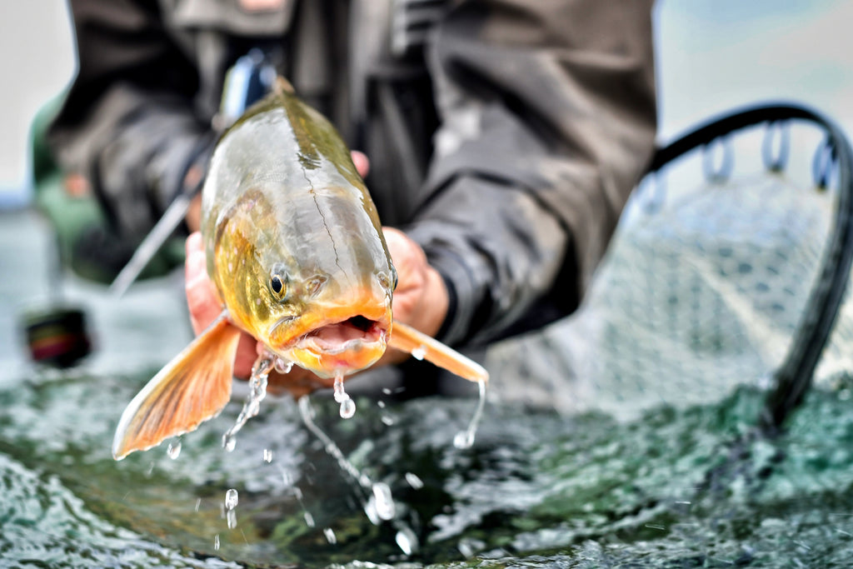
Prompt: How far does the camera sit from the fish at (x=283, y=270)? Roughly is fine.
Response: 55 cm

